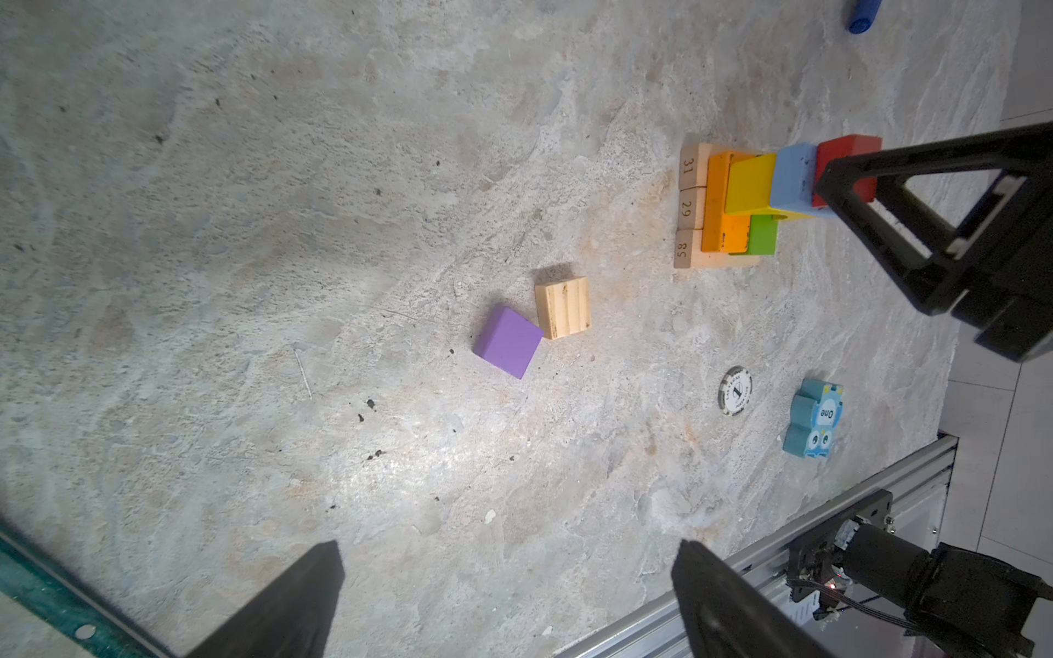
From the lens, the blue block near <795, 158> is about 20cm away.
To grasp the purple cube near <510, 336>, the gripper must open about 3cm.
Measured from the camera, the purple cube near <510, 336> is 20cm away.
